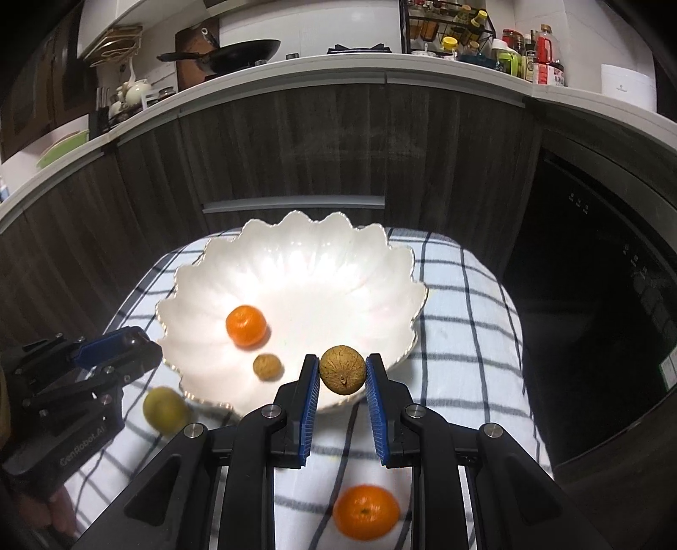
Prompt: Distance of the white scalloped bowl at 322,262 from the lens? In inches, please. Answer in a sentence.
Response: From the lens, the white scalloped bowl at 322,262 is about 13.9 inches away.

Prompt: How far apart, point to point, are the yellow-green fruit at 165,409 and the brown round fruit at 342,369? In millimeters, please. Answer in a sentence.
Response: Measured point to point, the yellow-green fruit at 165,409 and the brown round fruit at 342,369 are 187 millimeters apart.

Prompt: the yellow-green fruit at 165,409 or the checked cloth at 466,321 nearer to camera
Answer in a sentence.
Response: Between the yellow-green fruit at 165,409 and the checked cloth at 466,321, the one closer to the camera is the yellow-green fruit.

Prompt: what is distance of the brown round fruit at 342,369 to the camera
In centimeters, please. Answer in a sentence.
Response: The camera sees the brown round fruit at 342,369 at a depth of 10.7 centimeters.

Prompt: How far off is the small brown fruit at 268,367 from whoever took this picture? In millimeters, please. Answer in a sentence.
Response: The small brown fruit at 268,367 has a depth from the camera of 227 millimeters.

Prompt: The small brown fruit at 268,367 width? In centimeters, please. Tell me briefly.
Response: The small brown fruit at 268,367 measures 3.0 centimeters across.

